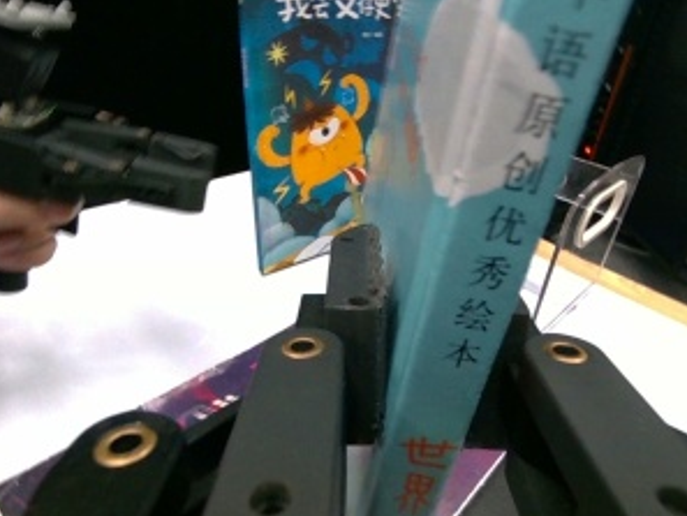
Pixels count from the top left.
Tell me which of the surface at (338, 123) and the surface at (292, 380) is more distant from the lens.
It's the surface at (338, 123).

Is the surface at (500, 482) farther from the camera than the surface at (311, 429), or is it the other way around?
The surface at (500, 482) is further away.

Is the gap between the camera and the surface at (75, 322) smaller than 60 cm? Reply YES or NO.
YES

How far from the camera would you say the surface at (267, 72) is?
The surface at (267, 72) sits about 39.4 cm away.

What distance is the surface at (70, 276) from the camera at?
45.5 cm.

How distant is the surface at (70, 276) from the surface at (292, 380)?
Around 45.6 cm.

